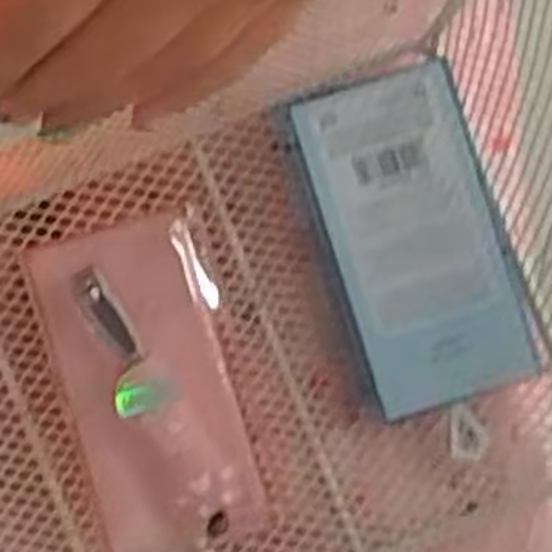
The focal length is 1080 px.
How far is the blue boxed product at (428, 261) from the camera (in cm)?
39.8
